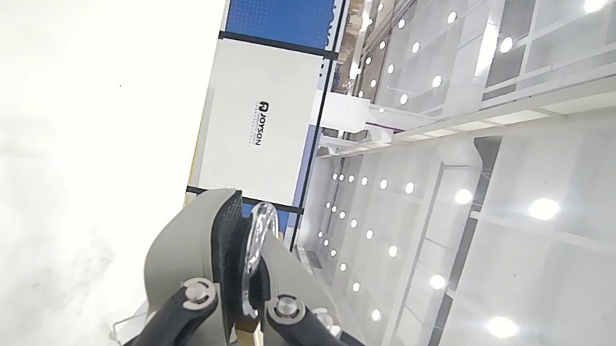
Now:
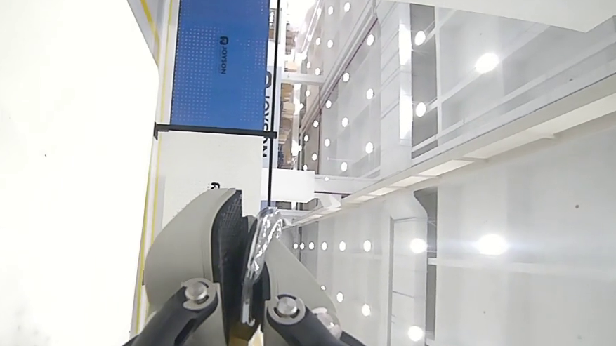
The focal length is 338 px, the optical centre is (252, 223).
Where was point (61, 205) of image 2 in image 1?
[131, 133]
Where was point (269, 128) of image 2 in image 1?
[331, 46]
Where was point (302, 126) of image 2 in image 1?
[366, 46]
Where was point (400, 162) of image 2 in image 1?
[467, 103]
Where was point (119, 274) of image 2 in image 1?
[171, 195]
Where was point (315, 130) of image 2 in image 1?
[380, 53]
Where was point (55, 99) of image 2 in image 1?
[134, 25]
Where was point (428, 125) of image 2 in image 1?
[510, 65]
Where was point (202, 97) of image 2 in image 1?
[263, 3]
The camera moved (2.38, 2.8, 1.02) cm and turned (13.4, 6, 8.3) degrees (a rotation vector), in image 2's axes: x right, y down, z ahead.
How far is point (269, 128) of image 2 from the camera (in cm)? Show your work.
Same point in image 1: (331, 46)
Lens distortion: small
With the camera's turn undone = (331, 46) rotated by (-13.4, -6, -8.3) degrees = (271, 133)
Shift in y = 133 - 128 = 5 px, too small to triangulate
Estimated depth ≈ 311.0 cm
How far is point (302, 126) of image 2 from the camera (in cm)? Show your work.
Same point in image 1: (366, 46)
Lens distortion: small
With the camera's turn undone = (366, 46) rotated by (-13.4, -6, -8.3) degrees = (301, 130)
Shift in y = 130 - 126 = 4 px, too small to triangulate
Estimated depth ≈ 1076.5 cm
